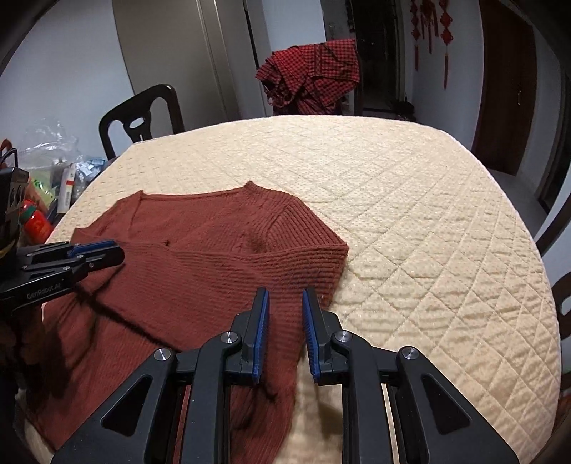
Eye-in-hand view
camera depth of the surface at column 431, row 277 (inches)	6
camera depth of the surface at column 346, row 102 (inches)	35
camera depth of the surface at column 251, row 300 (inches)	6
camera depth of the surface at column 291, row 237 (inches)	7
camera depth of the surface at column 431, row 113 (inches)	74
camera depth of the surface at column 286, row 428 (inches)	3
